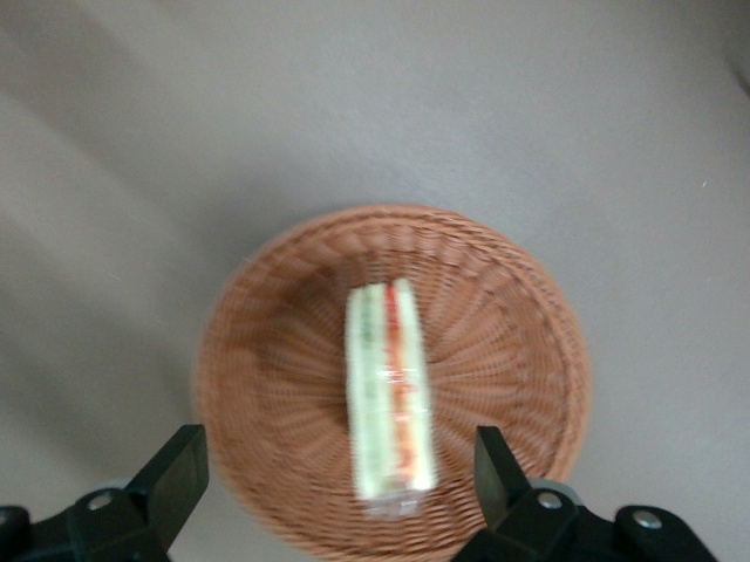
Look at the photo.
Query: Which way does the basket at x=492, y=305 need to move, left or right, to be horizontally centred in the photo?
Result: Left.
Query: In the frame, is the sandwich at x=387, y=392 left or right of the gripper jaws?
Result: Right.
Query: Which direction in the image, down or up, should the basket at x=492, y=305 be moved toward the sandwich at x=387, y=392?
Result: Down.
